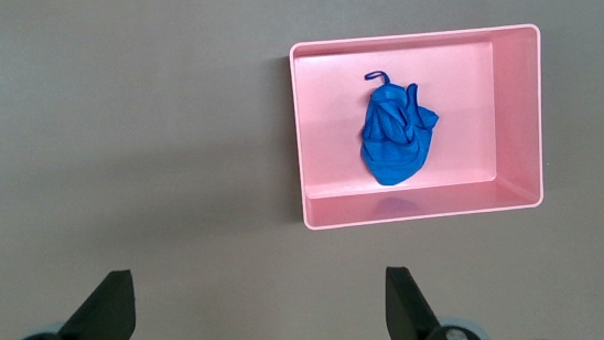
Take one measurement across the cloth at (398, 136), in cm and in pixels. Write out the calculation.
Actual span: about 14.4 cm
Edge pixels: (396, 183), (402, 87)
Span in the image = sqrt((402 - 396)^2 + (183 - 87)^2) = 96 px
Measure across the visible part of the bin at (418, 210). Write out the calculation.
Actual span: about 33.2 cm
Edge pixels: (297, 137), (541, 115)
Span in the image = sqrt((541 - 297)^2 + (137 - 115)^2) = 245 px
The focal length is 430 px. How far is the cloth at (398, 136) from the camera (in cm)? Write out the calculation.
Depth = focal length * actual span / span in the image = 430 * 14.4 / 96 = 64.5 cm
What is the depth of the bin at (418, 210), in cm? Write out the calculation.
Depth = focal length * actual span / span in the image = 430 * 33.2 / 245 = 58.3 cm
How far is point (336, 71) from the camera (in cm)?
63.0
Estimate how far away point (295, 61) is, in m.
0.626
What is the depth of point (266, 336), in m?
0.677
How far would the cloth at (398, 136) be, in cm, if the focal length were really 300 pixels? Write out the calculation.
Depth = focal length * actual span / span in the image = 300 * 14.4 / 96 = 45.0 cm
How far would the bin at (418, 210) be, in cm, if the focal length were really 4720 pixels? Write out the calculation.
Depth = focal length * actual span / span in the image = 4720 * 33.2 / 245 = 639.6 cm
